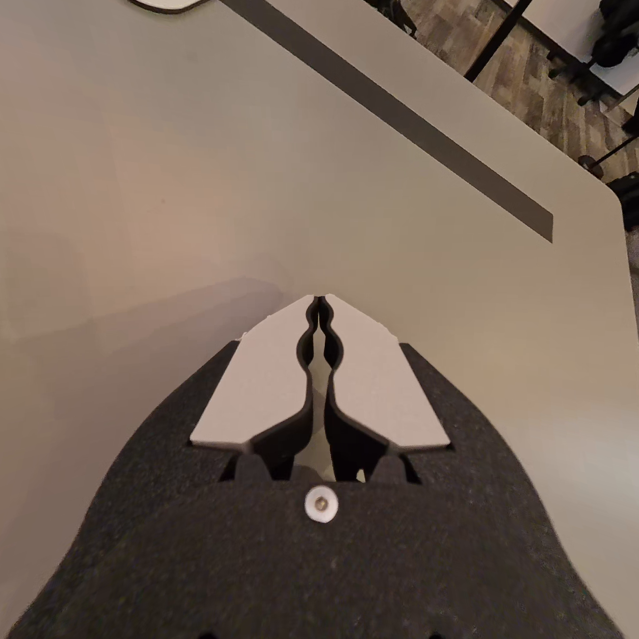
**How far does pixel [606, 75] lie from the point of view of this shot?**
275.7 centimeters

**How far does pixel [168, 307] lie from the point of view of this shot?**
14.3 centimeters

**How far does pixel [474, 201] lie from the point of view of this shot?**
26.4 centimeters

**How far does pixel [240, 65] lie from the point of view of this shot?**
22.3 centimeters

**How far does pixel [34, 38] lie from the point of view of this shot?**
17.0 centimeters

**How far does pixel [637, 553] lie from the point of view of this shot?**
18.4 centimeters

